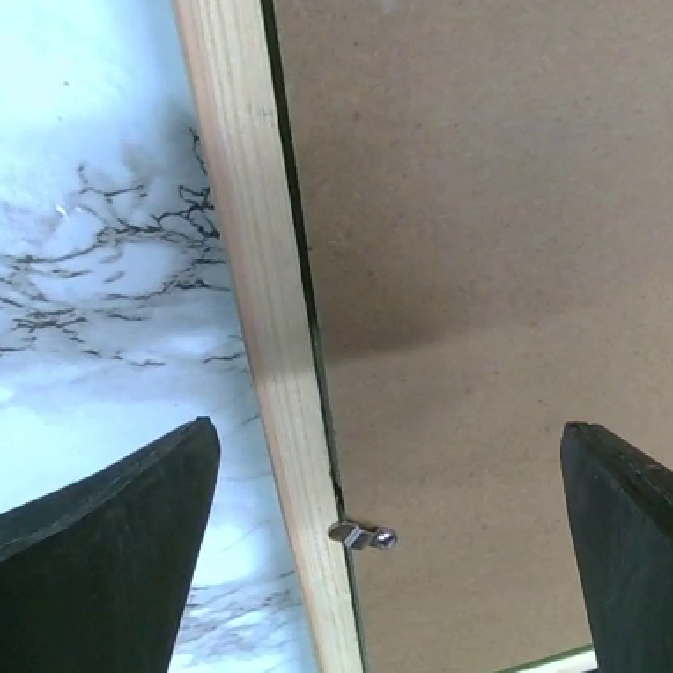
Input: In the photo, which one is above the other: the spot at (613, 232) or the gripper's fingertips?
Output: the spot at (613, 232)
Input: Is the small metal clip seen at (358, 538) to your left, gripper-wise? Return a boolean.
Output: true
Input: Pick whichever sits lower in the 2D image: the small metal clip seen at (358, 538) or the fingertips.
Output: the small metal clip seen at (358, 538)
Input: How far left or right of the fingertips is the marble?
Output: 82 mm to the left
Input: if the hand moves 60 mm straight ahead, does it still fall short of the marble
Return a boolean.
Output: false
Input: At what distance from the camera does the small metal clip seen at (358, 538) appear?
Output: 201 mm
